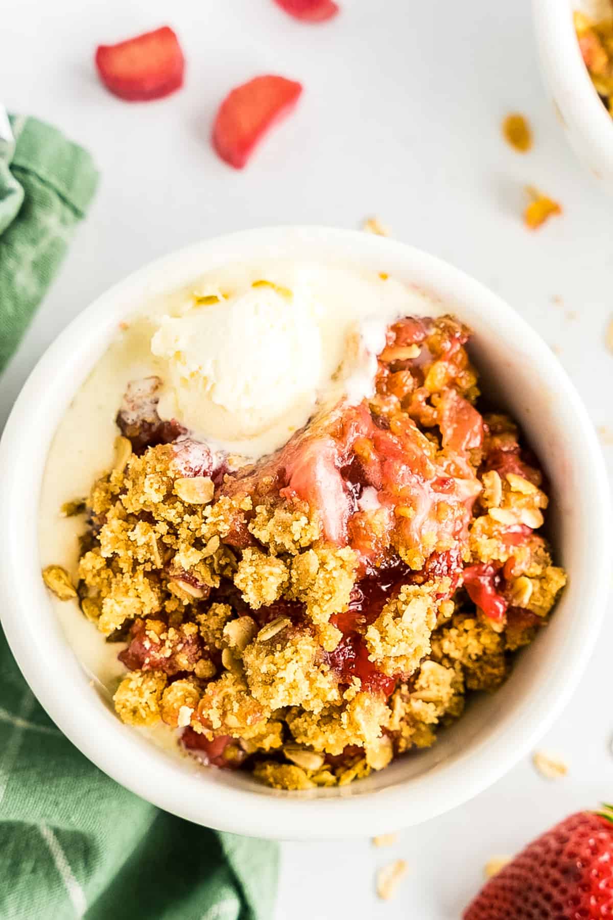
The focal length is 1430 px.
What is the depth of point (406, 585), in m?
0.234
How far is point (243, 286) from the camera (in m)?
0.256
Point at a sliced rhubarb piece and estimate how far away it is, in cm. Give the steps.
Location: (251, 115)
Opposite edges: (218, 153), (285, 78)
Size in pixels = √((285 - 218)² + (153 - 78)²) = 101 px
True size ≈ 2.0 cm
Depth = focal length × true size / size in pixels = 1430 × 2.0 / 101 = 28.3 cm
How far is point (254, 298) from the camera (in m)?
0.248
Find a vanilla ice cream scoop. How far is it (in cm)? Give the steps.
Location: (242, 366)
Opposite edges: (158, 410), (318, 326)
Size in pixels = √((318 - 158)² + (410 - 326)²) = 181 px
True size ≈ 3.1 cm
Depth = focal length × true size / size in pixels = 1430 × 3.1 / 181 = 24.5 cm
